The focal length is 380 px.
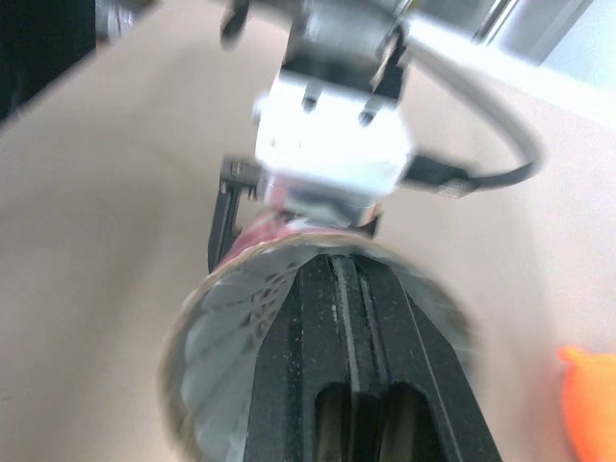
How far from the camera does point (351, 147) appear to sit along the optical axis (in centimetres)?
11.7

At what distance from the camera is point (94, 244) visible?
8.87 inches

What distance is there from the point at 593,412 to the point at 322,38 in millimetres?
263

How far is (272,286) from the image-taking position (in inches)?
4.50

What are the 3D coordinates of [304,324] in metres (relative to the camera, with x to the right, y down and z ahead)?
(-0.001, 0.016, 0.064)

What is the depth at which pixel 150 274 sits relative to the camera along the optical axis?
8.86 inches

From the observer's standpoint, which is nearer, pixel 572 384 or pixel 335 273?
pixel 335 273

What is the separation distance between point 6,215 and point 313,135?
8.25 inches

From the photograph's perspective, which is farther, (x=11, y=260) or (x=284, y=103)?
(x=11, y=260)

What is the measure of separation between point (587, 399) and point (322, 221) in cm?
22.4

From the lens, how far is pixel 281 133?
11.5 cm

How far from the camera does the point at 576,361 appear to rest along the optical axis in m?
0.261

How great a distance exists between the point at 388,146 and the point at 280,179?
1.44 inches

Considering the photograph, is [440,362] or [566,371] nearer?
[440,362]

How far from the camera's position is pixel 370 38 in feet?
0.501

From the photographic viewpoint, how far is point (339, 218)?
13.6 cm

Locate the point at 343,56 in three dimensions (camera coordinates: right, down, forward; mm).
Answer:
(14, -73, 156)
